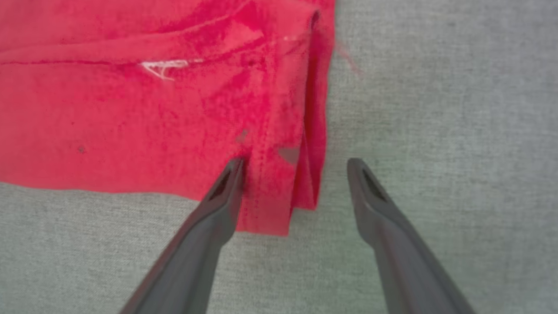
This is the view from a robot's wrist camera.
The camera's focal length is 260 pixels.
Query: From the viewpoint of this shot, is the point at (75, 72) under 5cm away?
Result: No
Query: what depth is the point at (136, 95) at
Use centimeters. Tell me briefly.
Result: Looking through the camera, the point at (136, 95) is about 12cm away.
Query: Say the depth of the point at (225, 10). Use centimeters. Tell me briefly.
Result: The point at (225, 10) appears at a camera distance of 12cm.
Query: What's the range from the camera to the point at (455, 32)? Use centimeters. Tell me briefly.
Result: The point at (455, 32) sits 11cm from the camera.
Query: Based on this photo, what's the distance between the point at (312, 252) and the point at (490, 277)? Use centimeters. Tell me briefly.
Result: The straight-line distance between the point at (312, 252) and the point at (490, 277) is 8cm.
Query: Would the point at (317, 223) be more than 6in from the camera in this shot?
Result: No
